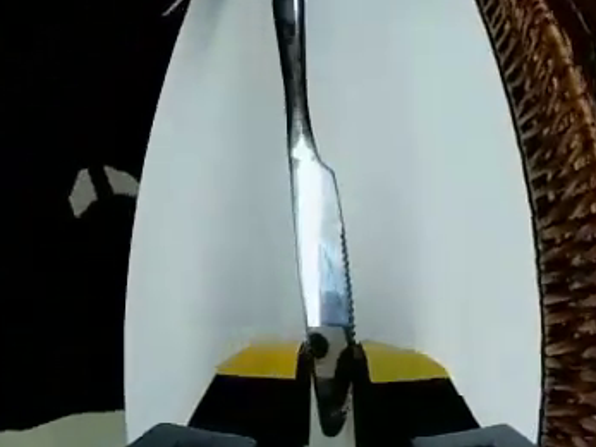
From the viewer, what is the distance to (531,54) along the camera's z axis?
0.427ft

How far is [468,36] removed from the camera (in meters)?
0.171

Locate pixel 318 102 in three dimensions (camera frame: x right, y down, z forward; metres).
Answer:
(0.010, -0.059, 0.169)

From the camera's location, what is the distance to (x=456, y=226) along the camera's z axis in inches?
5.78

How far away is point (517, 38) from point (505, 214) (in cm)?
9.1

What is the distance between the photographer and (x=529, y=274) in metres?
0.137

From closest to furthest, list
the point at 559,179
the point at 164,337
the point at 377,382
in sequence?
the point at 377,382
the point at 559,179
the point at 164,337

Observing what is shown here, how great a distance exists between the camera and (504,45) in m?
0.156

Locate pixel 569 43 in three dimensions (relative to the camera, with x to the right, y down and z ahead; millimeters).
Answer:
(166, -107, 156)

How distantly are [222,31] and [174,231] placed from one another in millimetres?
119

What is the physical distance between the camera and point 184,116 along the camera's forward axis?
0.176m

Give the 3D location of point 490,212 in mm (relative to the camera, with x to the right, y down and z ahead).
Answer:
(86, -4, 146)

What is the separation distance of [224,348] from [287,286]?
3.9cm

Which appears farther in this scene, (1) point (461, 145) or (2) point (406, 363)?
(1) point (461, 145)

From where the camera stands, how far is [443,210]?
0.149 metres

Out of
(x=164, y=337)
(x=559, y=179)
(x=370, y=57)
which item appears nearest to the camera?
(x=559, y=179)

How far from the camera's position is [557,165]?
0.121 m

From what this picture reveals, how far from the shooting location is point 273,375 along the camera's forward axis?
9.8 cm

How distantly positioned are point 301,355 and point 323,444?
5.6cm

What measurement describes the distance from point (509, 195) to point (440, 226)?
3.8 cm

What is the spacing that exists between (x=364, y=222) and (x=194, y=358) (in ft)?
0.310

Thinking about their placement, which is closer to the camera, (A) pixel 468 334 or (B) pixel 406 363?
(B) pixel 406 363

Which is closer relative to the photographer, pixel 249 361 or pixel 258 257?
pixel 249 361
